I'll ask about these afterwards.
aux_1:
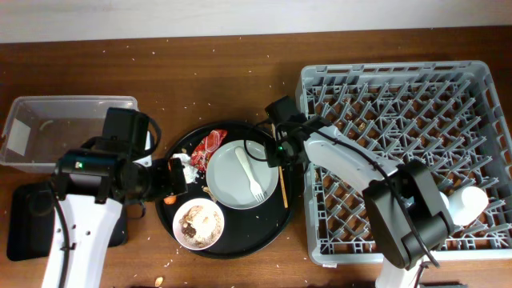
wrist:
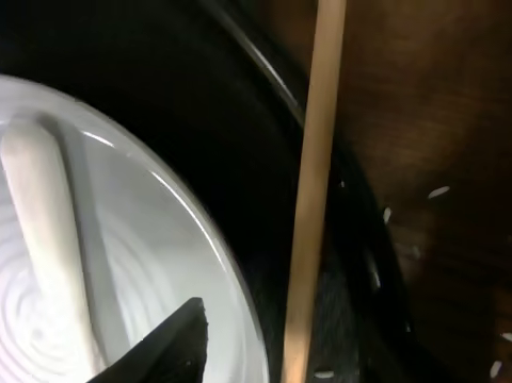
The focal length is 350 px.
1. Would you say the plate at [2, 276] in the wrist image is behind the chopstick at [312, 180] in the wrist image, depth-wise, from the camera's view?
Yes.
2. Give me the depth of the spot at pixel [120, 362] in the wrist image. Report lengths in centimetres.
Roughly 6.2 cm.
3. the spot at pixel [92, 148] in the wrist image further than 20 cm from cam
No.
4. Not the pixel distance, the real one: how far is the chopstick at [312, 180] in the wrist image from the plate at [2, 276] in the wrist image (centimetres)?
Roughly 14.1 cm.
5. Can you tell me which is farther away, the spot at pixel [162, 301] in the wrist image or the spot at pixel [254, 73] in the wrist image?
The spot at pixel [162, 301] in the wrist image.
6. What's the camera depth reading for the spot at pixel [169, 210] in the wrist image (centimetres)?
Roughly 12.2 cm.
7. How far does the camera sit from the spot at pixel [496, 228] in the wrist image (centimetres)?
Roughly 10.2 cm.
